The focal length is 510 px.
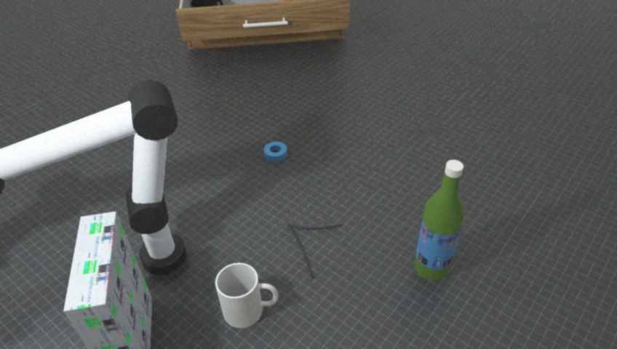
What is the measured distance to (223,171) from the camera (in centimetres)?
136.9

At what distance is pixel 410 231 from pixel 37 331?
83.0 cm

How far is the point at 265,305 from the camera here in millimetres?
1032

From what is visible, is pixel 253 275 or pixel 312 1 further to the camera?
pixel 312 1

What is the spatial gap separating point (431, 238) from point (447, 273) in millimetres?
130

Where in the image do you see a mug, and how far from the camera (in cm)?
[238, 286], 106.0 cm

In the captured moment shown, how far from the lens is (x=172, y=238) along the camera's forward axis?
1.123 m

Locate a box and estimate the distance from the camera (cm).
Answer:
(108, 288), 78.3 cm

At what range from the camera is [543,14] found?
6.521 feet

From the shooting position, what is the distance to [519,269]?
111.2 centimetres

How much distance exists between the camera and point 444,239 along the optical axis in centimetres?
100.2

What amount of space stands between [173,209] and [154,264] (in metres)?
0.198

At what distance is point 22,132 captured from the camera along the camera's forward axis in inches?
59.82

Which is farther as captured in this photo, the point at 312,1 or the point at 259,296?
the point at 312,1

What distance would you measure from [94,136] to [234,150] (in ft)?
1.826

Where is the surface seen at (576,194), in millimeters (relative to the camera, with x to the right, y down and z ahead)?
(672, 50, 1274)

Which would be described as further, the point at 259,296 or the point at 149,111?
the point at 259,296

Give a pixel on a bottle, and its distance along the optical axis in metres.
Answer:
[441,226], 0.979 metres

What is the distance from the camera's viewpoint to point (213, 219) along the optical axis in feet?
4.076

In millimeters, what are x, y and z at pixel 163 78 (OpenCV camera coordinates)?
(-492, -327, 1722)
